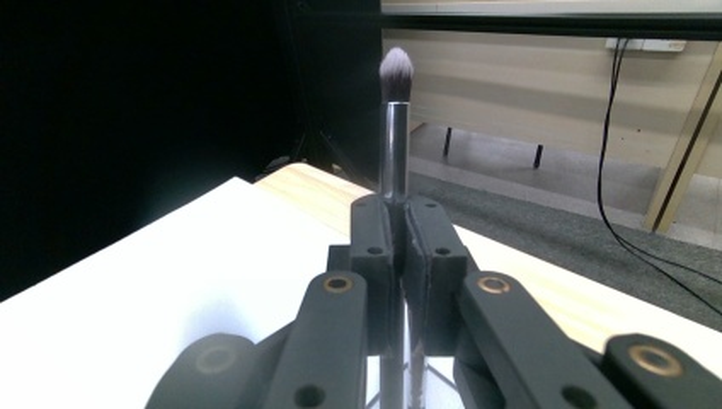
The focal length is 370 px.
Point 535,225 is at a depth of 1.355 m.
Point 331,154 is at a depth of 1.380 m.
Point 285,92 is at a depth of 1.255 m.
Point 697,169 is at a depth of 1.064 m.
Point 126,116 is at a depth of 0.854 m.
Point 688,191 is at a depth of 1.362 m.
